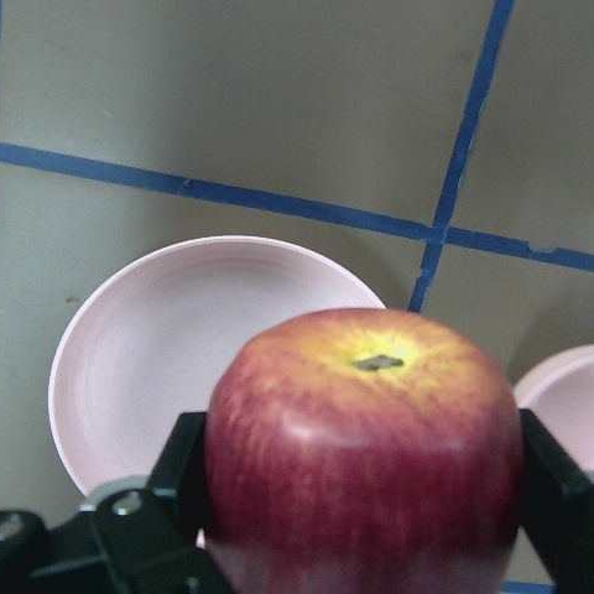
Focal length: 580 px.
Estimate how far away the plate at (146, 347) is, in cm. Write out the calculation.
Physical size ~ 16.6 cm
Opposite edges: (51, 430), (308, 249)
Apparent size = sqrt((308 - 51)**2 + (430 - 249)**2) = 314 px
Distance = focal length * physical size / apparent size = 580 * 16.6 / 314 = 30.7 cm
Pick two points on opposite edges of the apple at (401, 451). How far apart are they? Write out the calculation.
Physical size ~ 7.0 cm
Opposite edges: (204, 451), (521, 451)
Apparent size = 521 - 204 = 317 px
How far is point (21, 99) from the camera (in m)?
0.28
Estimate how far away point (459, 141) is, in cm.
30.7
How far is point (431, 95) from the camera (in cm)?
29.9
